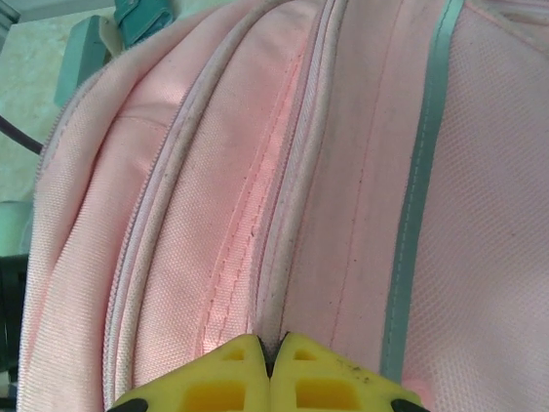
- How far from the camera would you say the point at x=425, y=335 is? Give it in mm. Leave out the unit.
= 131
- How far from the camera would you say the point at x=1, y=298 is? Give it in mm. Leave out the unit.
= 168
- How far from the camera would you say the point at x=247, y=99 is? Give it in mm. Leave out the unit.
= 140
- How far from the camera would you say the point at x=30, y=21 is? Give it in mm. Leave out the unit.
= 608
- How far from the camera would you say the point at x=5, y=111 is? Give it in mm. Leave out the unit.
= 565
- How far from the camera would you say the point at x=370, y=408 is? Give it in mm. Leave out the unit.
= 60
